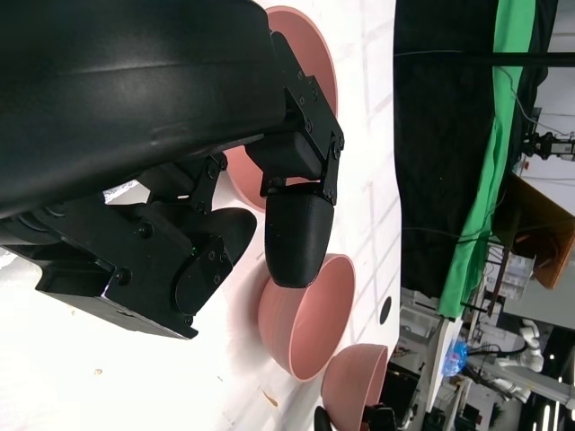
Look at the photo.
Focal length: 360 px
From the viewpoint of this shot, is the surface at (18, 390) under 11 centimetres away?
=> no
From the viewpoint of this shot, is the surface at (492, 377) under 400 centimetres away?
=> yes
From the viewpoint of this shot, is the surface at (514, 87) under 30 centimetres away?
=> no
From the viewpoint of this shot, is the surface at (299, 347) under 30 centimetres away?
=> no
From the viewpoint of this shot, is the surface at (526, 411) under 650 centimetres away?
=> yes
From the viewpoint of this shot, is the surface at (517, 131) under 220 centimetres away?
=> yes
